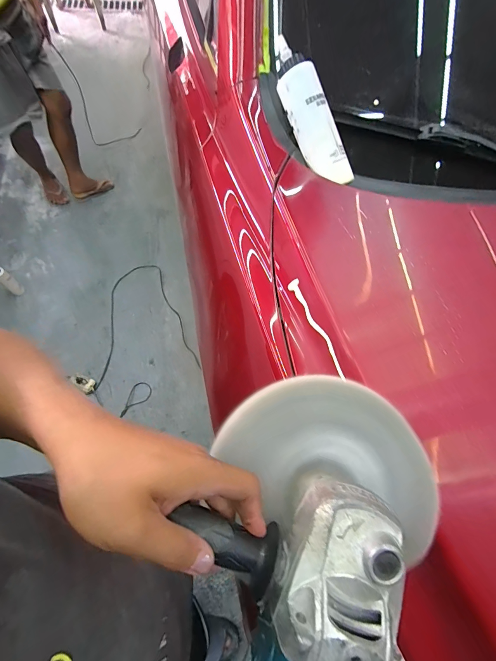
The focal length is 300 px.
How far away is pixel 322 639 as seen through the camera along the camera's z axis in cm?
18.6

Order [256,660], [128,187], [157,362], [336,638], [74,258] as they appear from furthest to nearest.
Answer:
[128,187]
[74,258]
[157,362]
[256,660]
[336,638]

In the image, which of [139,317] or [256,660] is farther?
[139,317]

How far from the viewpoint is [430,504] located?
0.980 feet

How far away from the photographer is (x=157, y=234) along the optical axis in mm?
1733

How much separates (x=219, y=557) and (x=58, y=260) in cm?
179.3

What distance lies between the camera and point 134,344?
1.456 m

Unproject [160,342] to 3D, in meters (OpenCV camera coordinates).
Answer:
(-0.428, 0.058, 1.461)

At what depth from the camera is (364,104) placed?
0.480 metres

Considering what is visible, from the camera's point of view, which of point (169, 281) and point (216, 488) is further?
point (169, 281)

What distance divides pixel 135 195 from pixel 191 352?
1101 millimetres

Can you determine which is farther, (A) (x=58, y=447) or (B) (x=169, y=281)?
(B) (x=169, y=281)

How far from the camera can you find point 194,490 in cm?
19.6

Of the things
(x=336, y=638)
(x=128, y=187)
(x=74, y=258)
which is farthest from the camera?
(x=128, y=187)

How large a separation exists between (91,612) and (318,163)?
1.807 ft

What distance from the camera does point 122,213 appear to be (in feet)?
5.824

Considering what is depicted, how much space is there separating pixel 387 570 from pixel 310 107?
518mm

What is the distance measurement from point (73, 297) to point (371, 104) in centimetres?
152.3

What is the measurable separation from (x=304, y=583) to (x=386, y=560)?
0.061m

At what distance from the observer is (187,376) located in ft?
4.543

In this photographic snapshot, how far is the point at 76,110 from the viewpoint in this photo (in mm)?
1753

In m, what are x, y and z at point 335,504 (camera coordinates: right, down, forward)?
(0.066, 0.131, 0.224)

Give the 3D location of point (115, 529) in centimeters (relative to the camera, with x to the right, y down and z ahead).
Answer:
(-7.6, 11.4, 17.1)
